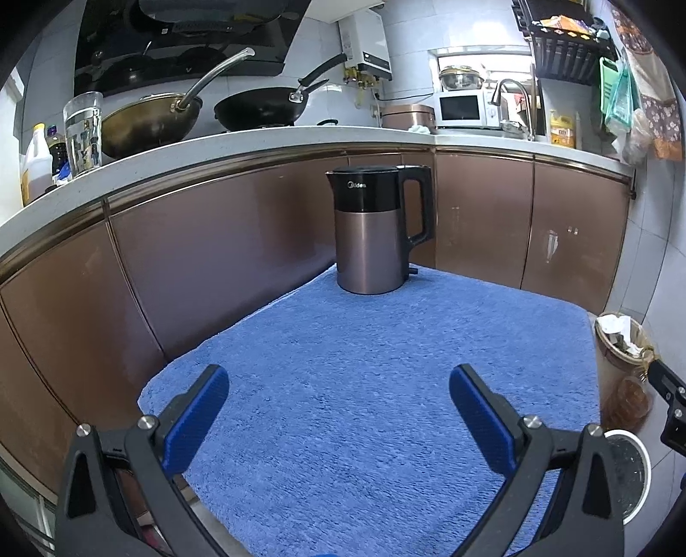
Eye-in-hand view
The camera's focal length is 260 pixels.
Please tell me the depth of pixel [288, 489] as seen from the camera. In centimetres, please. Around 19.7 cm.
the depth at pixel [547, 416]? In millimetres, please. Around 209 mm.
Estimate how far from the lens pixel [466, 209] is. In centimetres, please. Around 102.4 cm.
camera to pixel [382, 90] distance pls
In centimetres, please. Around 142.9 cm.
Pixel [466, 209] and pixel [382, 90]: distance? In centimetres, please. Around 113.0 cm.
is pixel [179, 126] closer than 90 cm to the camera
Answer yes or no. Yes.
